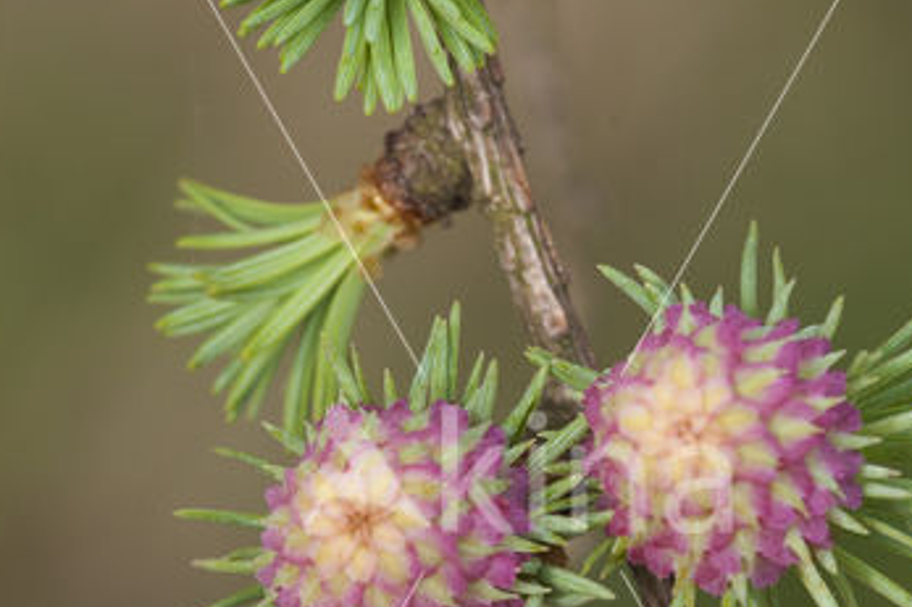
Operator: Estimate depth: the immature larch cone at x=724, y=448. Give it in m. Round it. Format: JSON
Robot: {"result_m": 0.09}
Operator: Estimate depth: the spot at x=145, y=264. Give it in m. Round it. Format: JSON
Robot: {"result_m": 0.14}
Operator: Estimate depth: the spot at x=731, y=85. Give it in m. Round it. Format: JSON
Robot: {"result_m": 0.13}
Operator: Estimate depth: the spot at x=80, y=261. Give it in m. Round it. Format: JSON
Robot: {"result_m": 0.14}
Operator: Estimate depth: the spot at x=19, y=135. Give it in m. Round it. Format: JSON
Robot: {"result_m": 0.14}
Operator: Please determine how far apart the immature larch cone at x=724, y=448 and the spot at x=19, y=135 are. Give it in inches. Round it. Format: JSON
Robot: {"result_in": 3}
